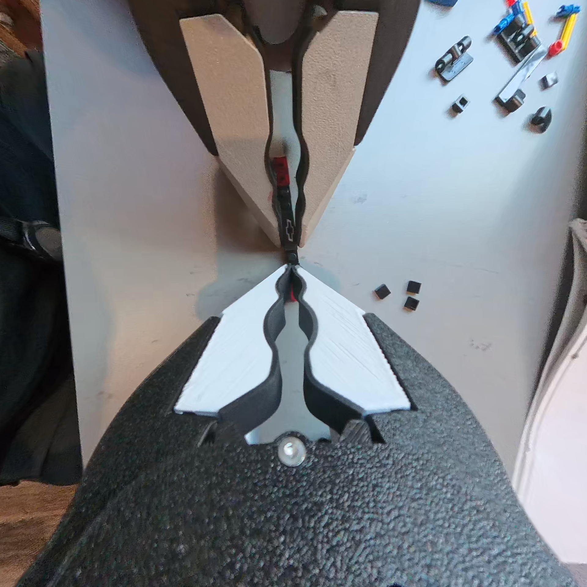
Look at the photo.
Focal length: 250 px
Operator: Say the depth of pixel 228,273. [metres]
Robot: About 0.159 m from the camera.
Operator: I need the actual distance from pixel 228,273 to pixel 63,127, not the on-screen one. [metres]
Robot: Roughly 0.124 m in a straight line.
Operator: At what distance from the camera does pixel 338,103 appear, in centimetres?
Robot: 9.7 cm.
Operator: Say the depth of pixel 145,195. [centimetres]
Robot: Its depth is about 14.9 cm.
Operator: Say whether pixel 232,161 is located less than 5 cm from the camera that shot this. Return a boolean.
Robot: False
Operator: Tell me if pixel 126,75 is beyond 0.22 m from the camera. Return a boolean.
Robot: False
